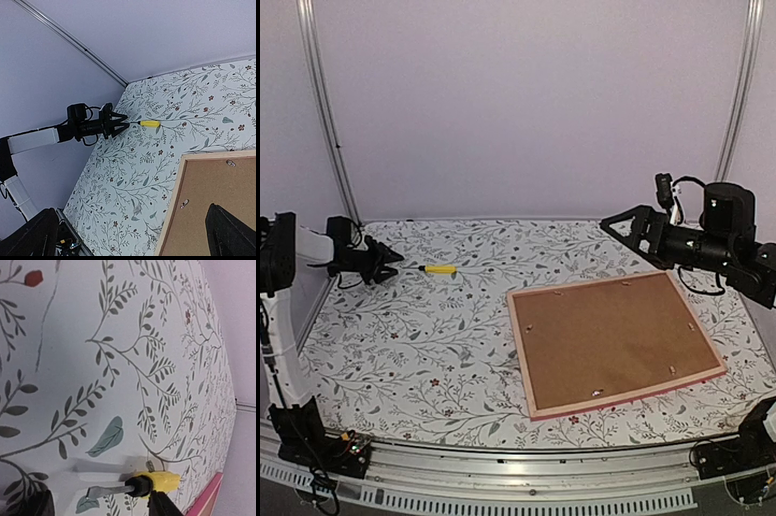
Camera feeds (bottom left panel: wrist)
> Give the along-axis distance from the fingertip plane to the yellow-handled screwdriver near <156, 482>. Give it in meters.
0.051
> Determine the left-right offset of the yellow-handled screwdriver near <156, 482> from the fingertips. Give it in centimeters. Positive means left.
-3.9
